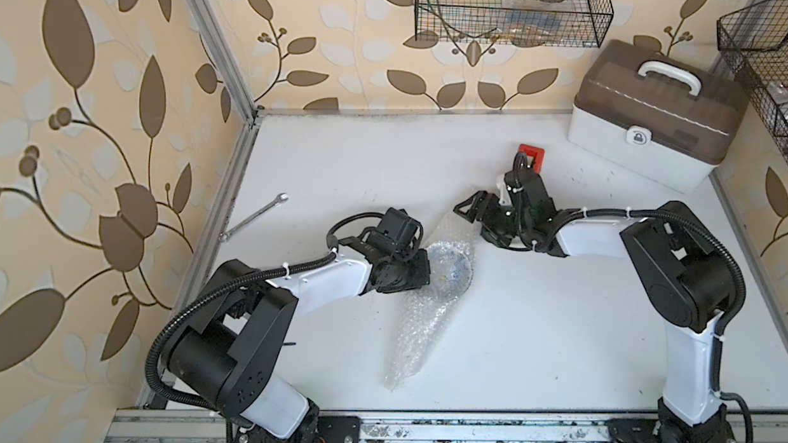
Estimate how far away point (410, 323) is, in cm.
81.3
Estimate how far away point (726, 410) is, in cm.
65.0
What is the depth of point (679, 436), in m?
0.648
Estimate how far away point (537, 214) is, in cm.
80.0
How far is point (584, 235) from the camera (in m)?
0.699
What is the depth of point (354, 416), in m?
0.781
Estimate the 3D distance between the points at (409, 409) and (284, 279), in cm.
42.0
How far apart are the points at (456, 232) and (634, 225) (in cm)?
41.7
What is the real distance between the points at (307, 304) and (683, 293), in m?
0.423
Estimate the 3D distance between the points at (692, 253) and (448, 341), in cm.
46.4
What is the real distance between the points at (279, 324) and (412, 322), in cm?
36.3
